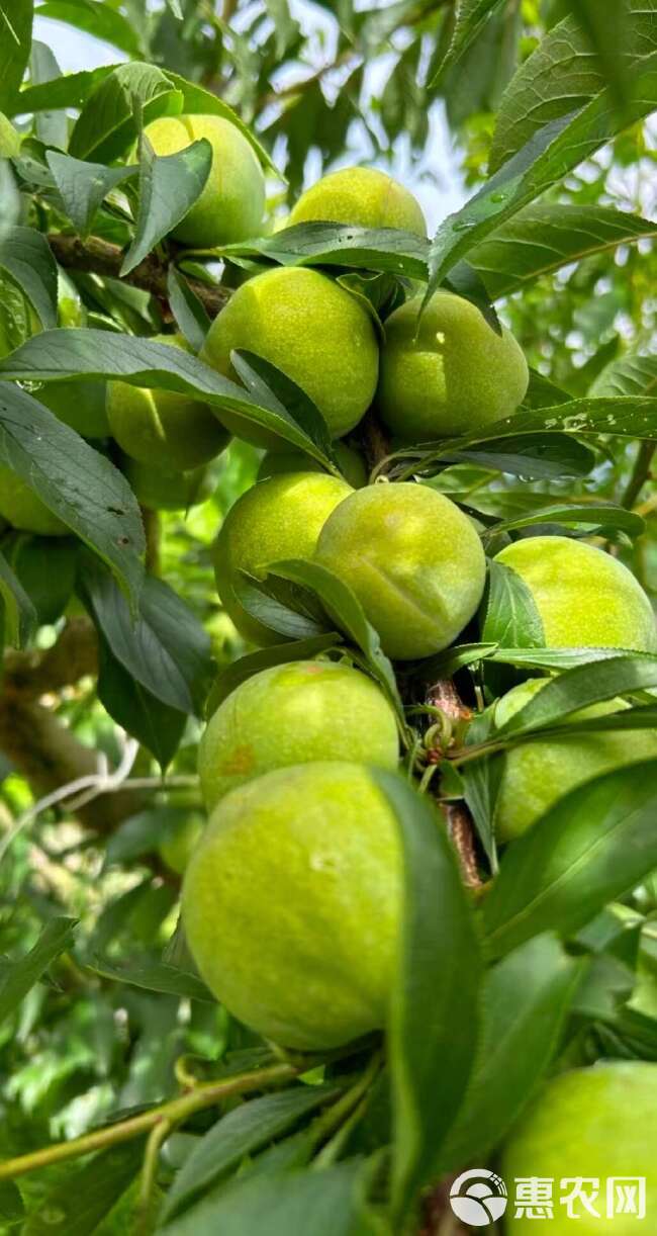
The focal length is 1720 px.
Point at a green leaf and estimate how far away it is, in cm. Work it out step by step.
Position in the image: (430, 995)
Edges: (396, 1229), (427, 799)
Span in pixels = √((427 − 396)² + (1229 − 799)²) = 431 px
Real span ≈ 6.6 cm
Distance = focal length × real span ÷ span in pixels = 1720 × 6.6 ÷ 431 = 26.3 cm
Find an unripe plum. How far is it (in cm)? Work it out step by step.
Position in the image: (299, 905)
Edges: (296, 1046), (304, 764)
Span in pixels = √((304 − 296)² + (1046 − 764)²) = 282 px
Real span ≈ 4.8 cm
Distance = focal length × real span ÷ span in pixels = 1720 × 4.8 ÷ 282 = 29.3 cm
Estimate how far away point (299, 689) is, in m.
0.345
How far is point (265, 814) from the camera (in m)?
0.302
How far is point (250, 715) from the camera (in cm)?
34.8
